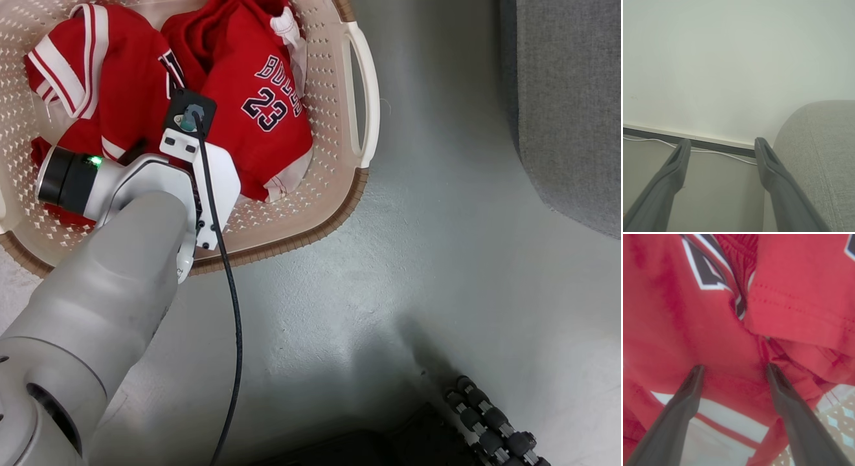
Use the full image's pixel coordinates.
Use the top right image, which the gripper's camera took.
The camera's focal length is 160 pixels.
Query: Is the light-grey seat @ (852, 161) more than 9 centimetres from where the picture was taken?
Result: Yes.
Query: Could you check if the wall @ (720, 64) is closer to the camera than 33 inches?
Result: Yes.
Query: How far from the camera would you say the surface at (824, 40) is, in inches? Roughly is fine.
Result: It's 17 inches away.
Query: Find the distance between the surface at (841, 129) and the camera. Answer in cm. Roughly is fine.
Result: Depth: 24 centimetres.
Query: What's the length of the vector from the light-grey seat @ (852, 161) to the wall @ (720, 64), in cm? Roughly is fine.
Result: They're about 41 centimetres apart.
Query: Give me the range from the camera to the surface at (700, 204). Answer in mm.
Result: Looks like 466 millimetres.
